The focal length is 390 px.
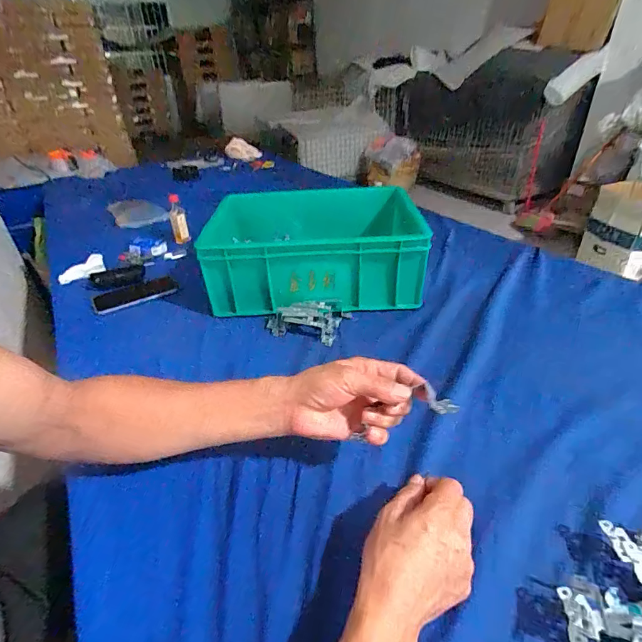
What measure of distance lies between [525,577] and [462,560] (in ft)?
0.281

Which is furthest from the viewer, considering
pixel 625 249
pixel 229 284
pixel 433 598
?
pixel 625 249

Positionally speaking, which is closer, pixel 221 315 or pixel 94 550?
pixel 94 550

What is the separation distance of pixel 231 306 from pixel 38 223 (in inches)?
41.58

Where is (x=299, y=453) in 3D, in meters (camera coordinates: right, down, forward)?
(-0.026, 0.157, 0.461)

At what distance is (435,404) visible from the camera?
0.358m

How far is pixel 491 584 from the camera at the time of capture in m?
0.346

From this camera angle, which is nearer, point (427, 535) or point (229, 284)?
point (427, 535)

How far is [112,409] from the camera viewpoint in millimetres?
387

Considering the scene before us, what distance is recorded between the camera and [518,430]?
19.98 inches

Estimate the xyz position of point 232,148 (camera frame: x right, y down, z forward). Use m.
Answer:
(-0.393, -0.763, 1.725)

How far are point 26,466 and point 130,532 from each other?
0.213 metres

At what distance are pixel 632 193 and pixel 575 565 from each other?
205.5 centimetres

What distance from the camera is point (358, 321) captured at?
0.720m

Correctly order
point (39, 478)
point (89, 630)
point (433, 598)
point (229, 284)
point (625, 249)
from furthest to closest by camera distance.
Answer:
1. point (625, 249)
2. point (229, 284)
3. point (39, 478)
4. point (89, 630)
5. point (433, 598)

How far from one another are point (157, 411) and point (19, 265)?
1.423 metres

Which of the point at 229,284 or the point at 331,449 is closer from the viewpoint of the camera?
the point at 331,449

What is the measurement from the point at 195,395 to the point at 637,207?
2132 millimetres

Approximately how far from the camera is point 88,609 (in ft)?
1.187

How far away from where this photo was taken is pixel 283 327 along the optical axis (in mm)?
667

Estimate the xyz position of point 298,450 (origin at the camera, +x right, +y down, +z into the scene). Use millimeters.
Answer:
(-26, 154, 463)

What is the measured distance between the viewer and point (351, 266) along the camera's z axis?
0.666 m

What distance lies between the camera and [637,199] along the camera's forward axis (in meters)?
1.757
